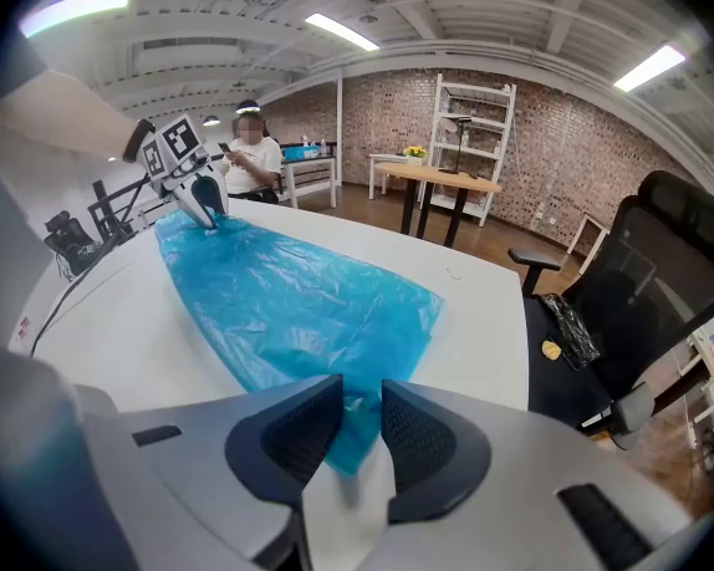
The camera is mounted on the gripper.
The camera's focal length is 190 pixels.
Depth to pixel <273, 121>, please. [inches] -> 156.8 in
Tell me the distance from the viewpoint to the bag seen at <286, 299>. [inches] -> 6.7 in
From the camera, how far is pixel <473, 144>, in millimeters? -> 2229 mm
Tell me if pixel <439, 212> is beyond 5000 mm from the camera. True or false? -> false
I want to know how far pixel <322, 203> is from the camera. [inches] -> 115.7 in
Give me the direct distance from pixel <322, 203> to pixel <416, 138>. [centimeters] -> 200.1 cm
